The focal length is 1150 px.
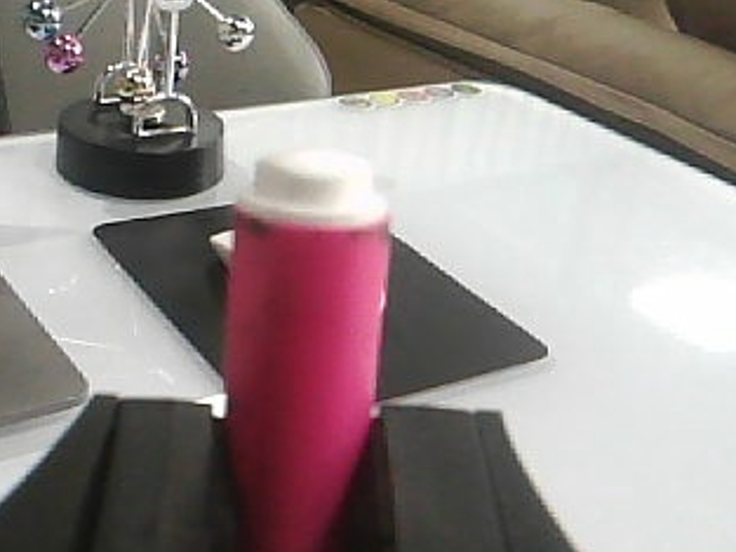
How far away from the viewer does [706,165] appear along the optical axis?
134.3 cm

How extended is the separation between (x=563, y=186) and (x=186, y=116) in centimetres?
26.2

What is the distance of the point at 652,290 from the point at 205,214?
260 millimetres

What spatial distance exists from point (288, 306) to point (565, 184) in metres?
0.716

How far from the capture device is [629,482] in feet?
1.643

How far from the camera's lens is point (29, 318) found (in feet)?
1.730

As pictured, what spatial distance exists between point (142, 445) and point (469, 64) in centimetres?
150.0

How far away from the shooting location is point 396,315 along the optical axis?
0.595 metres

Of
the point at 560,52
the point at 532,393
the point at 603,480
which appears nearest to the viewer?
the point at 603,480

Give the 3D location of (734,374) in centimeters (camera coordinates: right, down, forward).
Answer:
(18.2, 4.9, 59.4)

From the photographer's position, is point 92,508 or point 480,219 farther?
point 480,219

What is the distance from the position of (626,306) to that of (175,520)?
1.879ft

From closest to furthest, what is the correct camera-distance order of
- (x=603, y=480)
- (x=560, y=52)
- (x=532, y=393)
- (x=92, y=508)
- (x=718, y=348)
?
1. (x=92, y=508)
2. (x=603, y=480)
3. (x=532, y=393)
4. (x=718, y=348)
5. (x=560, y=52)

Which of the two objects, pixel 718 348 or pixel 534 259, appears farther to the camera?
pixel 534 259

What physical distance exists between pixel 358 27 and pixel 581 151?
0.927 meters

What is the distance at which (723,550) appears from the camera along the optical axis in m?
0.471

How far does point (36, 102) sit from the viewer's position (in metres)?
0.907

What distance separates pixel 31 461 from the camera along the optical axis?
1.488 ft

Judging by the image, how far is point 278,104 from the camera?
3.042 feet

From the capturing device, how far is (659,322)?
24.97 inches

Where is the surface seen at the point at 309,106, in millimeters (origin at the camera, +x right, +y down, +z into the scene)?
(-45, -129, 874)

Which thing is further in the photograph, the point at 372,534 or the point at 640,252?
the point at 640,252

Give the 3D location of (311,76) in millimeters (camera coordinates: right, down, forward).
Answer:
(-46, -162, 929)
